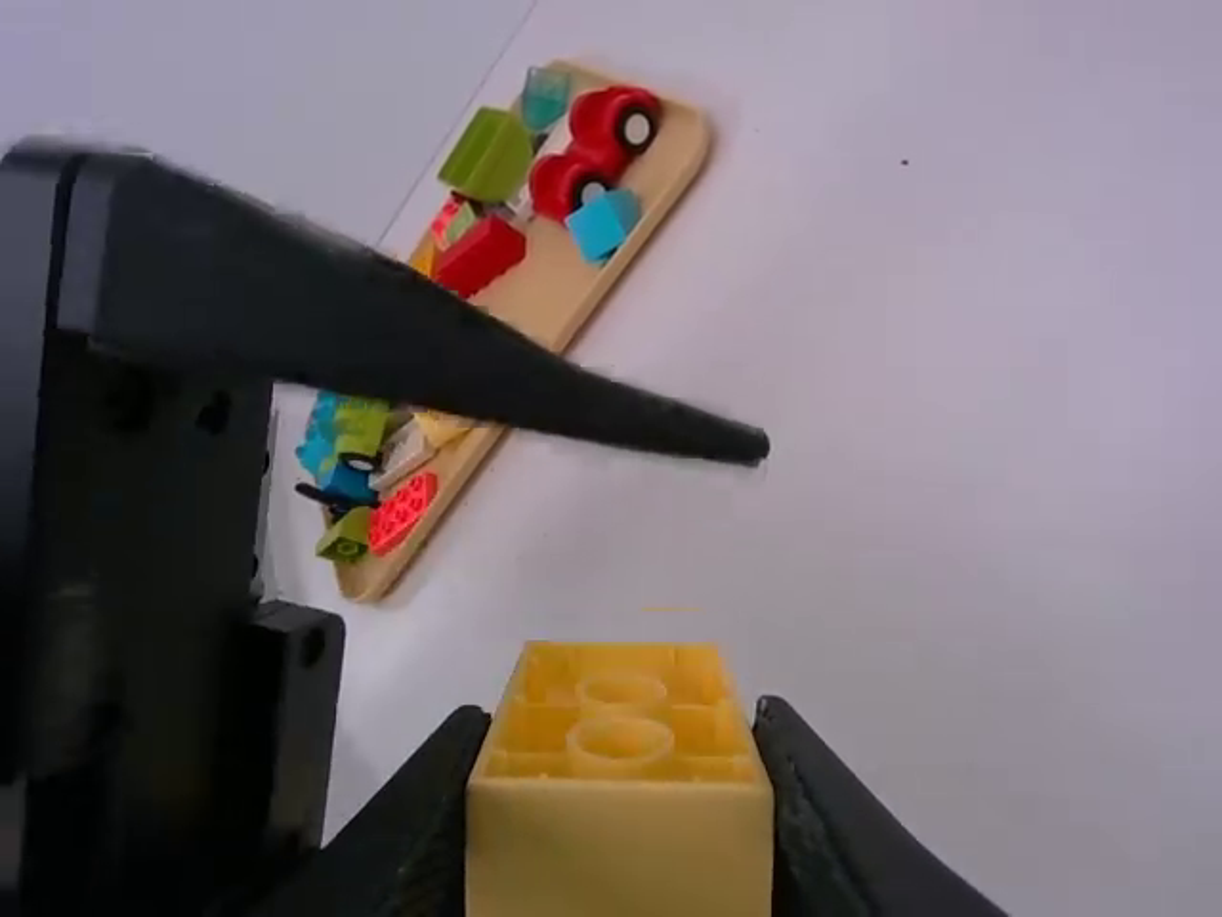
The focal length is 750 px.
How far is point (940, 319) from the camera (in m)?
0.28
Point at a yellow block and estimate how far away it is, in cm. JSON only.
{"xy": [623, 833], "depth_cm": 7.4}
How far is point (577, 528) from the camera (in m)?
0.38
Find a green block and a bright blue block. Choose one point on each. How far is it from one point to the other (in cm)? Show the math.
Green block: at (489, 153), depth ≈ 51.4 cm
Bright blue block: at (602, 224), depth ≈ 42.6 cm
Difference across the image ≈ 11.1 cm
Depth difference = 51.4 − 42.6 = 8.8 cm
Straight-line distance = √(difference across the image² + depth difference²) = √(11.1² + 8.8²) = 14.2 cm
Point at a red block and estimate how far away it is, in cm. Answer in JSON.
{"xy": [478, 255], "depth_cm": 51.8}
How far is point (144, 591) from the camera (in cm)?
9.7
